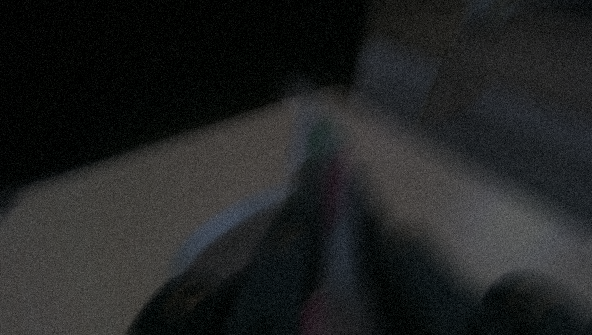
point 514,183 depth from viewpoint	1.43m
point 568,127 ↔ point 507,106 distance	0.34m
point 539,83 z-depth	1.31m
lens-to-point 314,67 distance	1.22m
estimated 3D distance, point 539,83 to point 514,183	0.46m
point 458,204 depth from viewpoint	0.40m
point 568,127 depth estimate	1.83m
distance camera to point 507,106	2.00m
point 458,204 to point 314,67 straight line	0.95m
